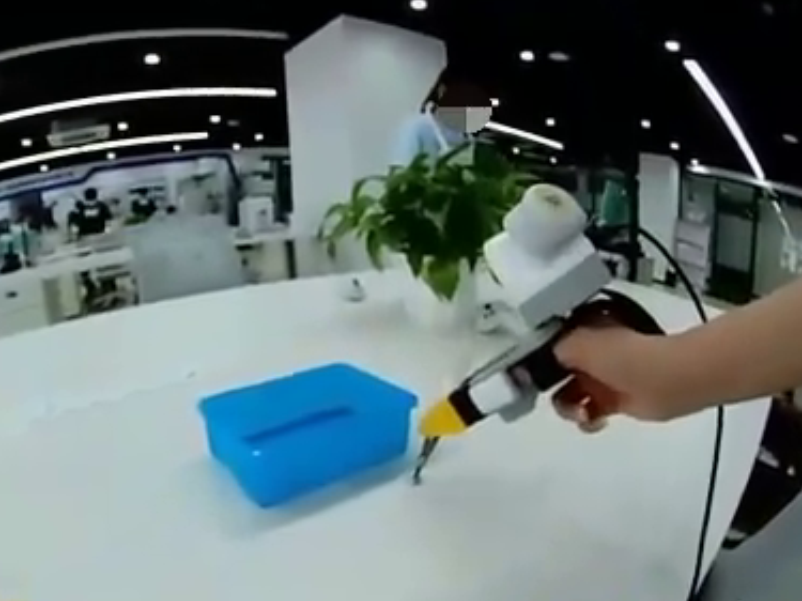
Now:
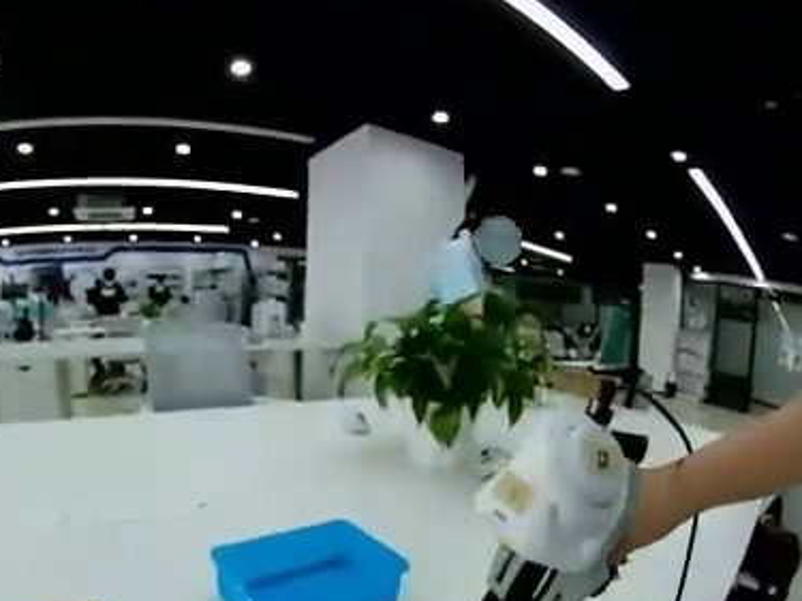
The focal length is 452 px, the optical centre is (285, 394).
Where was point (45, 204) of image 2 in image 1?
[17, 136]
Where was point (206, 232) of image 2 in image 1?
[185, 140]
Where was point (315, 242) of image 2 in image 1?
[296, 137]
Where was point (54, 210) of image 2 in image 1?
[27, 141]
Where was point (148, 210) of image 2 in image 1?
[123, 126]
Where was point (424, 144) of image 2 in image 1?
[403, 31]
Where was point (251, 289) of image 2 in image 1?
[236, 190]
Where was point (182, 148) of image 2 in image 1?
[152, 58]
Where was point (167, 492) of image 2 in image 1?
[157, 369]
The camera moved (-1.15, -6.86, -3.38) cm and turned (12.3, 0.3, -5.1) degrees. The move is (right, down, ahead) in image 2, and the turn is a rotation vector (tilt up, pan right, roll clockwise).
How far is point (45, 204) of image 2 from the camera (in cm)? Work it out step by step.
Match in image 1: (17, 136)
Lens distortion: too large to triangulate
Estimated depth ≈ 476.4 cm
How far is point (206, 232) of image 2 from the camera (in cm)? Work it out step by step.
Match in image 1: (185, 140)
Lens distortion: too large to triangulate
Estimated depth ≈ 523.5 cm
